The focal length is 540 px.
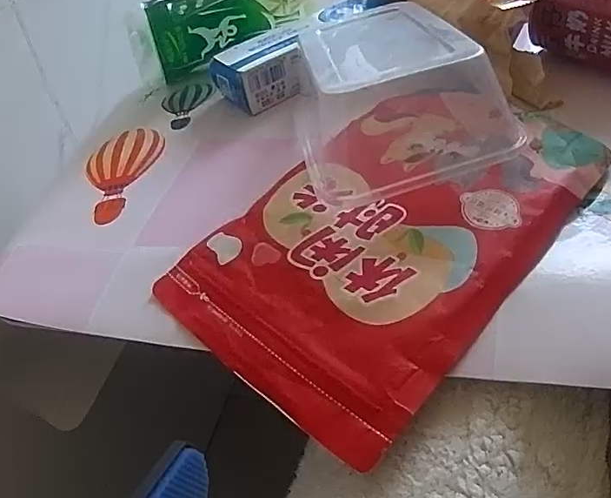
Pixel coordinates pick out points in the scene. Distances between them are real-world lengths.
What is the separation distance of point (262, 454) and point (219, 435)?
68 mm

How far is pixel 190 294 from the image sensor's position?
24.6cm

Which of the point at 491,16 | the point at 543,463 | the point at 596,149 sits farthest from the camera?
the point at 491,16

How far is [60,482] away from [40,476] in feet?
0.097

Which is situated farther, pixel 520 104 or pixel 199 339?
pixel 520 104

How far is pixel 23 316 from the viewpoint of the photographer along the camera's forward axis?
0.269m

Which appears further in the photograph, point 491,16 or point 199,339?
point 491,16

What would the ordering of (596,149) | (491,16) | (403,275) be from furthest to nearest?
(491,16) → (596,149) → (403,275)

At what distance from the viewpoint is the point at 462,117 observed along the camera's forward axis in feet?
0.770

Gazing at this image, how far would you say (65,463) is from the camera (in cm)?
44.8

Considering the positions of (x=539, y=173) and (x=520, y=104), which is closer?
(x=539, y=173)

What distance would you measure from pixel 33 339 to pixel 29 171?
0.193m

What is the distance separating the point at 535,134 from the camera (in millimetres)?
257

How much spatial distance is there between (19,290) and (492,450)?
0.876 ft

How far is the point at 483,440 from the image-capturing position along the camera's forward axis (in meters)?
0.184

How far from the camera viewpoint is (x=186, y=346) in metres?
0.230

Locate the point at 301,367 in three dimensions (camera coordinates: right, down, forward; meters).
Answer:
(-0.002, 0.046, 0.205)

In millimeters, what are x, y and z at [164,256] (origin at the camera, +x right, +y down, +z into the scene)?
(-74, 3, 273)

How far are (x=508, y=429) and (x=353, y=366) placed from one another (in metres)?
0.065

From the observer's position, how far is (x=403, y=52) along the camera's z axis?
0.799 ft

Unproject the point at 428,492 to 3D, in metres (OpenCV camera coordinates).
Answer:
(0.043, 0.089, 0.177)

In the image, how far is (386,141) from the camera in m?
0.240

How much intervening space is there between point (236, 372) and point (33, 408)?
30.1 cm
